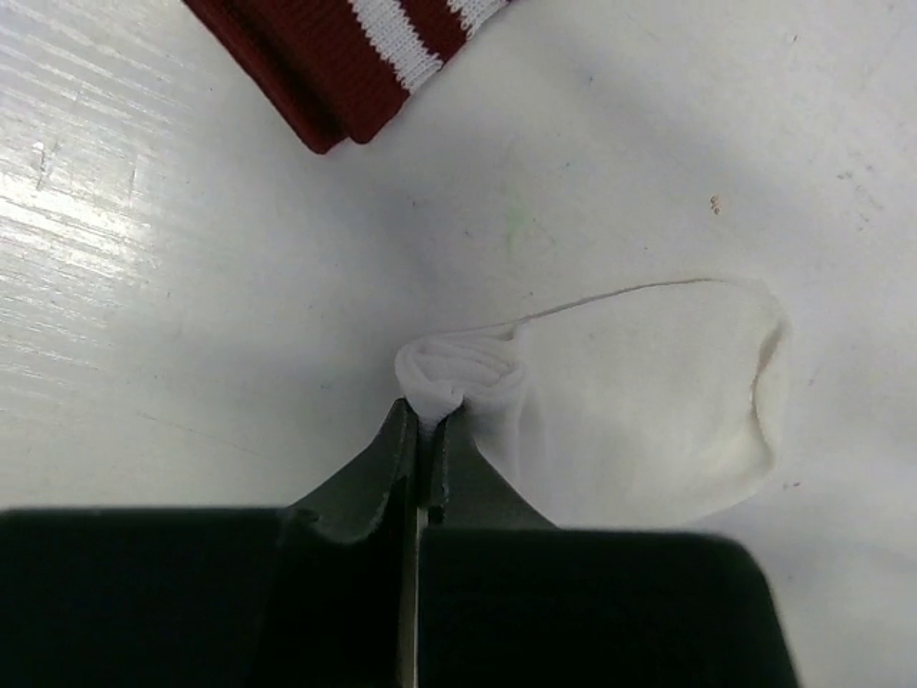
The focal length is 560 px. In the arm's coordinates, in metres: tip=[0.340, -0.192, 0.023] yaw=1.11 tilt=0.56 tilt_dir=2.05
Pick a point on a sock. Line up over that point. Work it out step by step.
Sock: pixel (625, 407)
Going straight down, the gripper lands at: (418, 387)
Gap right in the picture ~ 0.070 m
Gap up in the picture ~ -0.018 m
Picture right, in the arm's axes = (cos(yaw), sin(yaw)) = (cos(1.11), sin(1.11)) = (0.445, 0.896)
Picture up, in the arm's axes = (-sin(yaw), cos(yaw)) = (-0.896, 0.445)
Move = gap right * picture right + gap up * picture up = 0.070 * (0.445, 0.896) + (-0.018) * (-0.896, 0.445) = (0.047, 0.055) m
Target = tip + move = (0.340, -0.192) + (0.047, 0.055) = (0.387, -0.137) m
Length of the move = sqrt(0.047**2 + 0.055**2) = 0.072 m
Lined up to begin with (within 0.02 m)? 0.072 >= 0.02, so no
